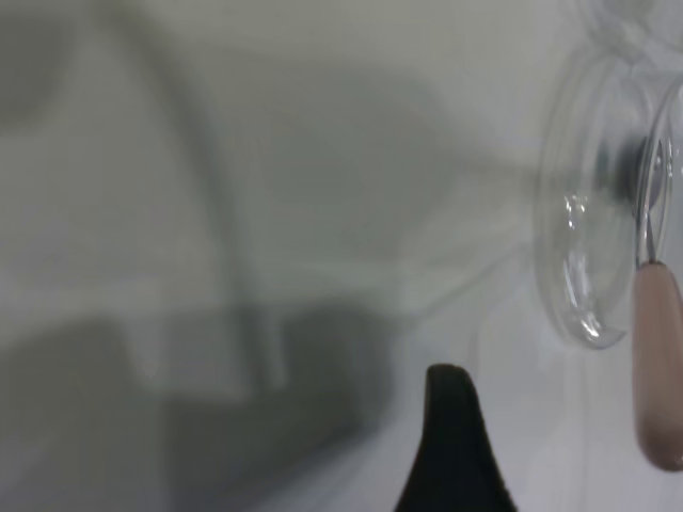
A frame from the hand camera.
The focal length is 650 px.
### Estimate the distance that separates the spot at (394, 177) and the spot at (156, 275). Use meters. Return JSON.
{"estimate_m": 0.054}

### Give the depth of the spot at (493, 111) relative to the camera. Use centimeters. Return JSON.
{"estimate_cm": 15.8}

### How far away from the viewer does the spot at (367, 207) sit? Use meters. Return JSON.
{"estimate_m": 0.127}

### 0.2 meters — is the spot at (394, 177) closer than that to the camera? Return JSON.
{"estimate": true}

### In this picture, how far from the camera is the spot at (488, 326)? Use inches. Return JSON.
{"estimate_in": 6.8}

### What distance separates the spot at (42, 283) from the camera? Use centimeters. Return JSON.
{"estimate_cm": 8.6}

